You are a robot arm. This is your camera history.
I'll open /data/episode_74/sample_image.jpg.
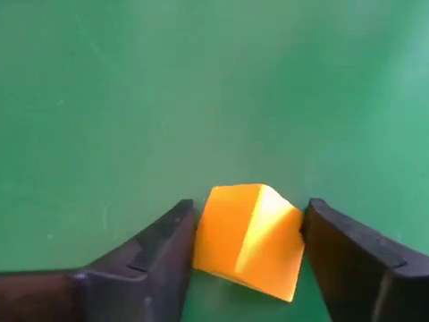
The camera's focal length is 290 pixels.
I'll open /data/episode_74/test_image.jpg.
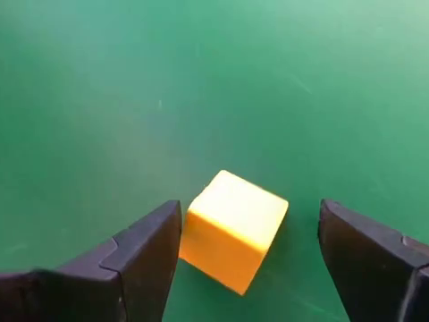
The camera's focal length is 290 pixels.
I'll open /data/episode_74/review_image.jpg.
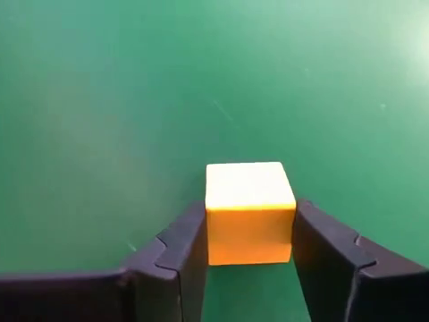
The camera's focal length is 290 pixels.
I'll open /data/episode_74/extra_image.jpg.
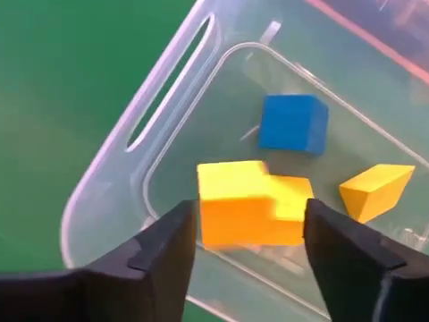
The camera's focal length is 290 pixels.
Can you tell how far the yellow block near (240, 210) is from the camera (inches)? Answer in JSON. {"estimate_in": 5.0}
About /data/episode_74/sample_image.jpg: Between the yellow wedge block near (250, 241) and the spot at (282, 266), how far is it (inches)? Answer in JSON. {"estimate_in": 0.6}
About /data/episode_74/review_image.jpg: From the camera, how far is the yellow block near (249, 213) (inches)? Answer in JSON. {"estimate_in": 3.7}
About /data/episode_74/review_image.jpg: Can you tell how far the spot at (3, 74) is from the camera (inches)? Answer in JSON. {"estimate_in": 5.2}
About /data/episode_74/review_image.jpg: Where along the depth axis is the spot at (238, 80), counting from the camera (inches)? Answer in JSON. {"estimate_in": 5.3}
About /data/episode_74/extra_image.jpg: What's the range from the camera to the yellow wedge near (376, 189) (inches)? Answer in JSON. {"estimate_in": 6.3}
